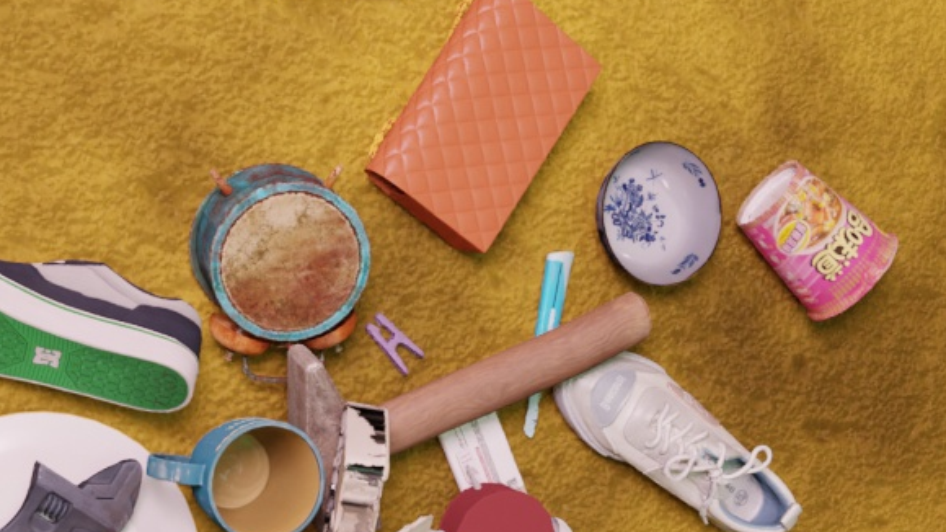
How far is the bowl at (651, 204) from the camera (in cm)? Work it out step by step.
Opposite edges: (659, 140), (659, 285)
Actual span parallel to the image plane ~ 11.7 cm
Span in pixels = 285 - 140 = 145 px
Focal length ~ 1500 px
Depth = focal length * actual span / span in pixels = 1500 * 11.7 / 145 = 121.0 cm
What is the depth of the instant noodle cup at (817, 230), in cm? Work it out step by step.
Opposite edges: (748, 195), (871, 289)
Actual span parallel to the image plane ~ 13.0 cm
Span in pixels = sqrt((871 - 748)**2 + (289 - 195)**2) = 155 px
Depth = focal length * actual span / span in pixels = 1500 * 13.0 / 155 = 125.8 cm
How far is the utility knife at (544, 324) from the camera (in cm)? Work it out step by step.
Opposite edges: (561, 251), (527, 437)
Actual span parallel to the image plane ~ 15.2 cm
Span in pixels = sqrt((561 - 527)**2 + (437 - 251)**2) = 189 px
Depth = focal length * actual span / span in pixels = 1500 * 15.2 / 189 = 120.6 cm
